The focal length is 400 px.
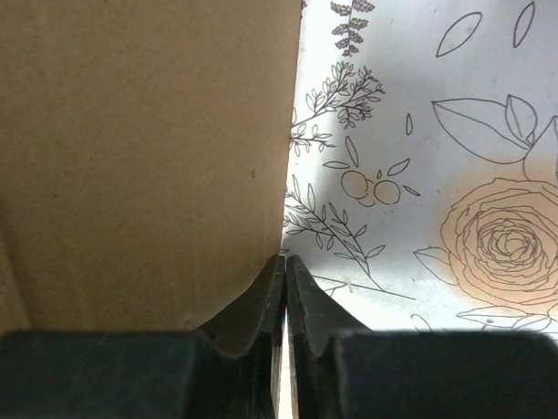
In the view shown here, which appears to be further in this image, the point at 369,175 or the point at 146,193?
the point at 369,175

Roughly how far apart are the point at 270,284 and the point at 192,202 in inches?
1.23

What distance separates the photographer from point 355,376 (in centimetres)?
3.1

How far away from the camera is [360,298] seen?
0.142m

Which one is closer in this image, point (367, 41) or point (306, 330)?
point (306, 330)

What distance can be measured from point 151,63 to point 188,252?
54 mm

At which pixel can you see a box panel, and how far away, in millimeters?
[108,154], 84 millimeters

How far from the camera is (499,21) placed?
0.285ft

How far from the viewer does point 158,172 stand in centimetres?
9.7

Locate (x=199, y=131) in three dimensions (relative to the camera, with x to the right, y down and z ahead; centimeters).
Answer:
(-2.1, -2.0, 10.3)

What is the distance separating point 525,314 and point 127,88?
0.121 m

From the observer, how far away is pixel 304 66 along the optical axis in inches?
4.60

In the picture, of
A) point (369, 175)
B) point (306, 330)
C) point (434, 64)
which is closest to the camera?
point (306, 330)

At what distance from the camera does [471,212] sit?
10.8cm

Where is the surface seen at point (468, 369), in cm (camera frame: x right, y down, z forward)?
(1.5, 1.3, 3.1)

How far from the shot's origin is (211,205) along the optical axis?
117 mm

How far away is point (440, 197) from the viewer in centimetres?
11.1

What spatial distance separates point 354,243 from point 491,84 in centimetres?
6.3
